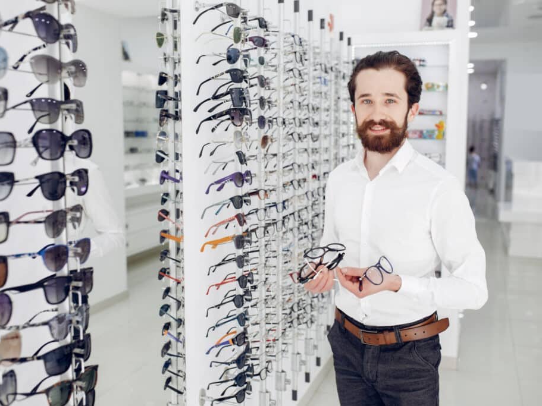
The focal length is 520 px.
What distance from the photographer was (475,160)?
14.7 m

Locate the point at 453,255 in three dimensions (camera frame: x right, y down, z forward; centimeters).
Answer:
(59, 17, 165)

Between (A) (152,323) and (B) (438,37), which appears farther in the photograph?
(B) (438,37)

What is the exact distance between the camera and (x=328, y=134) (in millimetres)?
3657

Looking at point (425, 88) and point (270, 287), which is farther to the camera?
point (425, 88)

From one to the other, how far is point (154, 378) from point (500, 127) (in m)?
13.2

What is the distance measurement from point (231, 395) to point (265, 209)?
0.84m

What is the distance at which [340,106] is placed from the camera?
396 cm

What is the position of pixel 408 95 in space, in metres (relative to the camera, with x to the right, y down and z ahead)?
(0.47, -0.37, 1.76)

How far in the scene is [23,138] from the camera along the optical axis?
53.4 inches

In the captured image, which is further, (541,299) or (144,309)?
(541,299)

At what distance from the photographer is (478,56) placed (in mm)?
11857

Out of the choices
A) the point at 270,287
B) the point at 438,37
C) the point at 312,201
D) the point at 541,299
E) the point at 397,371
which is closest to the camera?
the point at 397,371

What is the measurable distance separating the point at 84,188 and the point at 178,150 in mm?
623

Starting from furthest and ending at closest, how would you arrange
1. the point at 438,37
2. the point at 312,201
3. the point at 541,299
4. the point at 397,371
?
the point at 541,299, the point at 438,37, the point at 312,201, the point at 397,371

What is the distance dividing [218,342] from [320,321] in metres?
1.71

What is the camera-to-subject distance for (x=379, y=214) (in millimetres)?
1818

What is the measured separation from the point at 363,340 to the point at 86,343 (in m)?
0.93

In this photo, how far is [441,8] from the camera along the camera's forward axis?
13.0 ft

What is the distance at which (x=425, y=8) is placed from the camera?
158 inches

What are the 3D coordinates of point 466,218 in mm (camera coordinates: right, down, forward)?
(628, 50, 1649)

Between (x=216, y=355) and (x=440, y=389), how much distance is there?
2302 millimetres

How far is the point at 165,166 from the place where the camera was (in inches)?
76.7
